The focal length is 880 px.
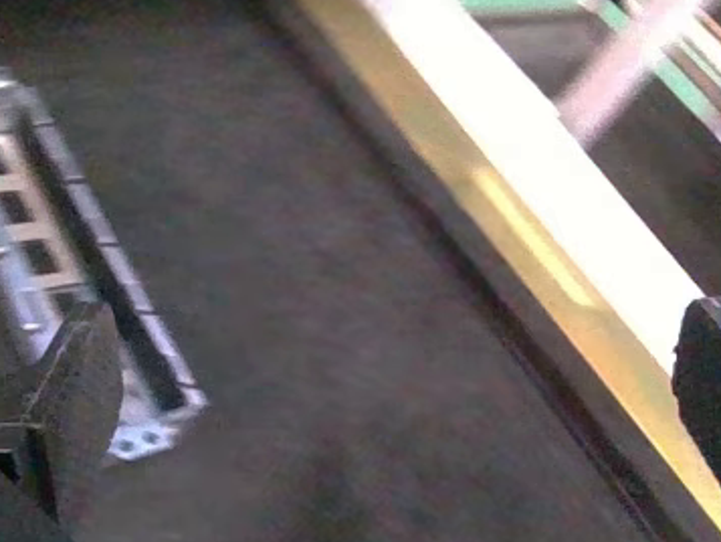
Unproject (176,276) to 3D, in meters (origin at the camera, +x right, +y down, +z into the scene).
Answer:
(-0.061, 0.002, 0.291)

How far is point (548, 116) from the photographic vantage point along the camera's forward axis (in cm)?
56.0

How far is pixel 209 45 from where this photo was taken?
0.374 m

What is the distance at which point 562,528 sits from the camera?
1.020 feet

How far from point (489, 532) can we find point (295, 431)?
7.5cm

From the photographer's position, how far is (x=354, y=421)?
0.958ft

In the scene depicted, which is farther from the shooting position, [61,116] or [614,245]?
[614,245]

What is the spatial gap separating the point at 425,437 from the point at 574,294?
115mm

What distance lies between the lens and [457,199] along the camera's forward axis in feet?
1.252

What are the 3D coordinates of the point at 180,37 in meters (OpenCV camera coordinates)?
(-0.075, -0.097, 0.367)

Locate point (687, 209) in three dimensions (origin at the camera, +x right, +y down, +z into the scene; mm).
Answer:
(513, -96, 1388)

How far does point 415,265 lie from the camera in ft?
1.149

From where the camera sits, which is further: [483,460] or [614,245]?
[614,245]

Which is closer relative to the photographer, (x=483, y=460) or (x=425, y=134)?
(x=483, y=460)

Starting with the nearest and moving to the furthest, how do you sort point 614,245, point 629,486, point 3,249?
point 3,249 < point 629,486 < point 614,245

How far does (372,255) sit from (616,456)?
0.119 meters

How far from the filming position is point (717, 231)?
1.385 metres

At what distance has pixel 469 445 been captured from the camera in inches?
12.26

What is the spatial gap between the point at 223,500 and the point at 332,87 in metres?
0.207

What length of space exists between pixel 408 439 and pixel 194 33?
19.6 cm

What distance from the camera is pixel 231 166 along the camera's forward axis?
33.5cm

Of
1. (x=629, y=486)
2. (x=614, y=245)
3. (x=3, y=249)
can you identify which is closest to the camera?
(x=3, y=249)

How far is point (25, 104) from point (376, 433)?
0.161 meters
